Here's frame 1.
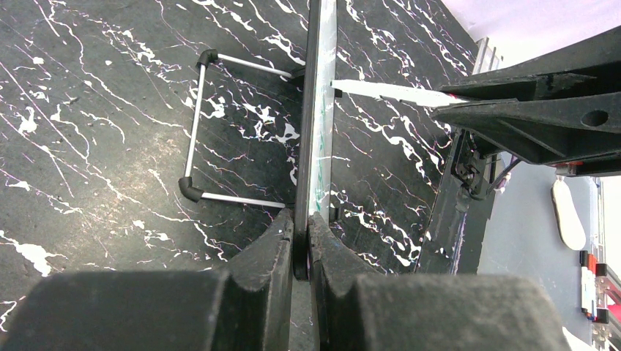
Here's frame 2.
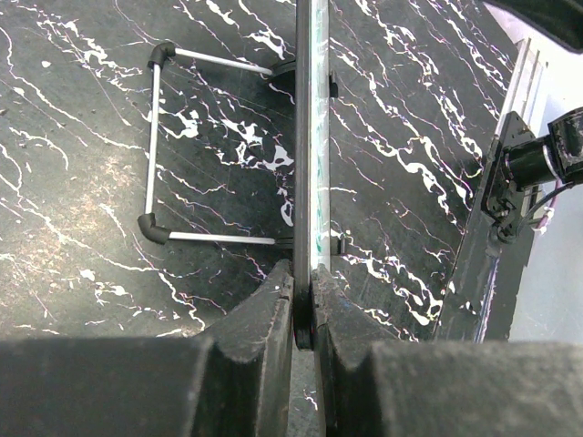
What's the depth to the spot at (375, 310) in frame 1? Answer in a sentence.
Measured from the camera, the spot at (375, 310) in frame 1 is 31 millimeters away.

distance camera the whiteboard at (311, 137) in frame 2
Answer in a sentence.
Relative to the camera, the whiteboard at (311, 137) in frame 2 sits at a depth of 135 millimeters.

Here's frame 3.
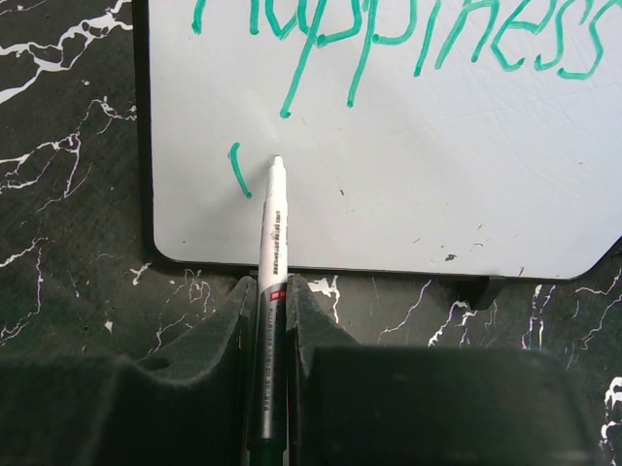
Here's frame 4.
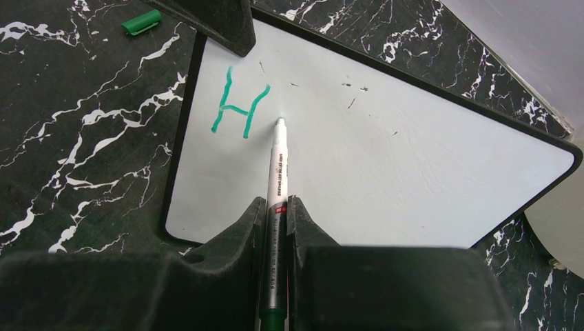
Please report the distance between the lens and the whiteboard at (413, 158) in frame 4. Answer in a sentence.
From where the picture was taken, the whiteboard at (413, 158) in frame 4 is about 222 millimeters away.

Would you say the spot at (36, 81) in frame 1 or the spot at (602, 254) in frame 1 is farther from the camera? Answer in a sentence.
Of the spot at (36, 81) in frame 1 and the spot at (602, 254) in frame 1, the more remote from the camera is the spot at (602, 254) in frame 1.

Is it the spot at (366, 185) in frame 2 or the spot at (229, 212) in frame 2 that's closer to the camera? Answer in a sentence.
In the comparison between the spot at (366, 185) in frame 2 and the spot at (229, 212) in frame 2, the closer to the camera is the spot at (229, 212) in frame 2.

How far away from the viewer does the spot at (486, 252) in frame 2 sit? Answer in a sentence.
The spot at (486, 252) in frame 2 lies at roughly 487 millimeters from the camera.

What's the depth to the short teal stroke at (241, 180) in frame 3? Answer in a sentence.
The distance from the camera to the short teal stroke at (241, 180) in frame 3 comes out to 203 millimeters.

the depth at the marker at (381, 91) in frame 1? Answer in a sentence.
From where the picture was taken, the marker at (381, 91) in frame 1 is about 198 millimeters away.

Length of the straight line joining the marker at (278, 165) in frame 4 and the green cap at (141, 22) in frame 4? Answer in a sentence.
A string stretched from the marker at (278, 165) in frame 4 to the green cap at (141, 22) in frame 4 would measure 269 millimeters.

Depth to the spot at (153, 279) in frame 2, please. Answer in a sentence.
Looking through the camera, the spot at (153, 279) in frame 2 is about 278 millimeters away.

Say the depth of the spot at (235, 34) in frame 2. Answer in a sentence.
The spot at (235, 34) in frame 2 sits 358 millimeters from the camera.

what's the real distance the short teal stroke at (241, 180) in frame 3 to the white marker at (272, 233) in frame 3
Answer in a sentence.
The distance from the short teal stroke at (241, 180) in frame 3 to the white marker at (272, 233) in frame 3 is 58 millimeters.

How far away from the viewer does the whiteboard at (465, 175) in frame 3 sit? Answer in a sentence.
The range from the camera to the whiteboard at (465, 175) in frame 3 is 223 millimeters.

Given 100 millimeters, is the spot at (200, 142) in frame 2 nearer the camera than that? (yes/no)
no

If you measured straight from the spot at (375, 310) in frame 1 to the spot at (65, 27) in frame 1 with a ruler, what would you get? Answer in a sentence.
Going straight from the spot at (375, 310) in frame 1 to the spot at (65, 27) in frame 1 covers 345 millimeters.

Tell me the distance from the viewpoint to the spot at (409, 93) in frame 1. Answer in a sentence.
Relative to the camera, the spot at (409, 93) in frame 1 sits at a depth of 197 millimeters.

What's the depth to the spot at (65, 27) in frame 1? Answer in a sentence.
The spot at (65, 27) in frame 1 has a depth from the camera of 265 millimeters.

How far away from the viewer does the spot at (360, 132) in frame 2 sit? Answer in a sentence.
The distance from the camera to the spot at (360, 132) in frame 2 is 414 millimeters.

